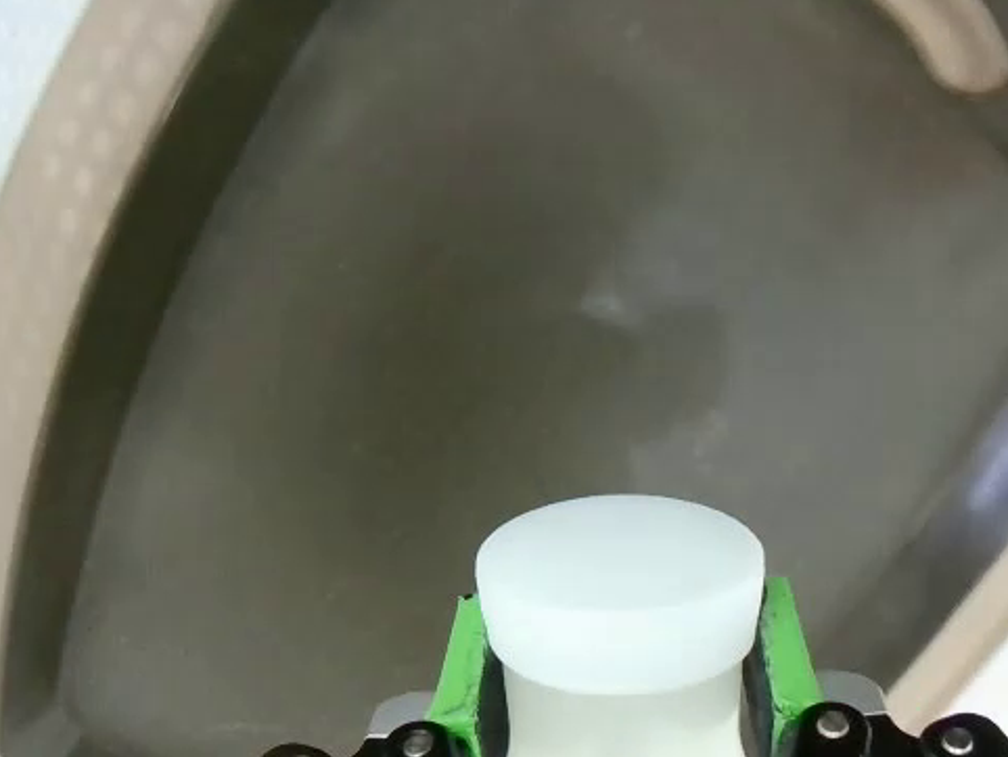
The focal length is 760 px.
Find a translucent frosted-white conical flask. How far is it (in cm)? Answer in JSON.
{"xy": [617, 599], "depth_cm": 11.6}
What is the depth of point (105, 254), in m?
0.186
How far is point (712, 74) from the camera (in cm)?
18.3
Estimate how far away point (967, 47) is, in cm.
17.7
